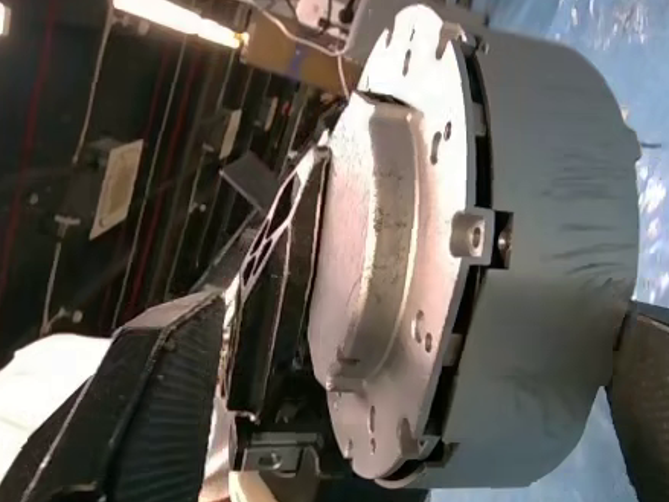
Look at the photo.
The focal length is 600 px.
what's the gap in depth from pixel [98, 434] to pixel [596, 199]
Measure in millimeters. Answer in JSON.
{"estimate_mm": 23}
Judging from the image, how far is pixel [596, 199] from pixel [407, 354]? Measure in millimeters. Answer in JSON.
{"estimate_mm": 35}
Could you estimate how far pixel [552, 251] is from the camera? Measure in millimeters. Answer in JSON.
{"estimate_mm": 82}
